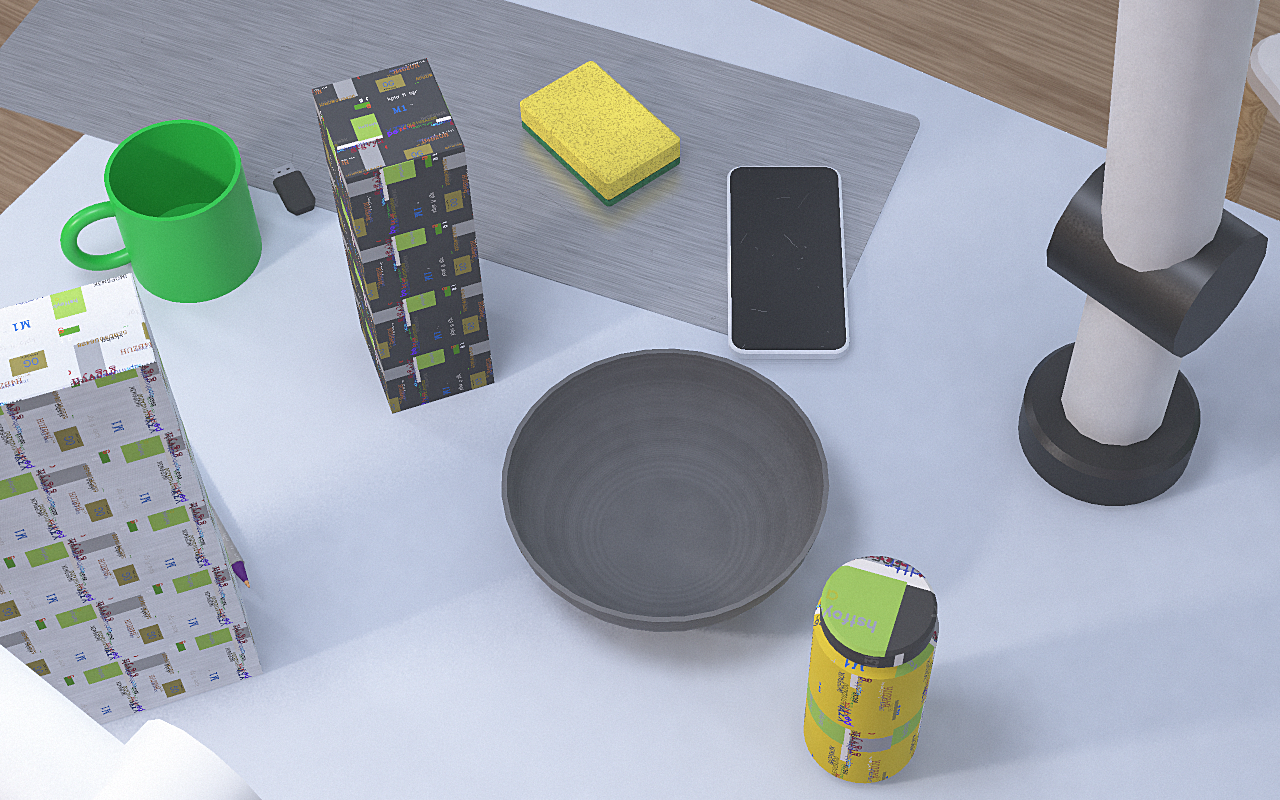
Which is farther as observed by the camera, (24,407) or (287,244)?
(287,244)

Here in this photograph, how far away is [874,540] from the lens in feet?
3.937

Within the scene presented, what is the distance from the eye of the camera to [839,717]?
1.055m

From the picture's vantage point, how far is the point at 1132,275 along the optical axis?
3.507 feet

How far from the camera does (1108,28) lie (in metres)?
2.687

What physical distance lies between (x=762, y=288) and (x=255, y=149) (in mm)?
355

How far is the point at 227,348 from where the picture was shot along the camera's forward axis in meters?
1.290

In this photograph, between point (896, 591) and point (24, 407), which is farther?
point (896, 591)

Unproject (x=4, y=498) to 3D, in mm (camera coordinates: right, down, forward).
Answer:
(-292, 45, 961)

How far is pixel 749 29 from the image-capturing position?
56.82 inches

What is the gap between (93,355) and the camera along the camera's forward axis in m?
0.925

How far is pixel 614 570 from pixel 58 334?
0.374 meters

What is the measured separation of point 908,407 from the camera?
4.115ft

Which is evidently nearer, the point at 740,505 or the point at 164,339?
the point at 740,505

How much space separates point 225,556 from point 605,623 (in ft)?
0.706

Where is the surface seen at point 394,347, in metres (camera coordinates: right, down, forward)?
(-0.142, -0.030, 1.209)
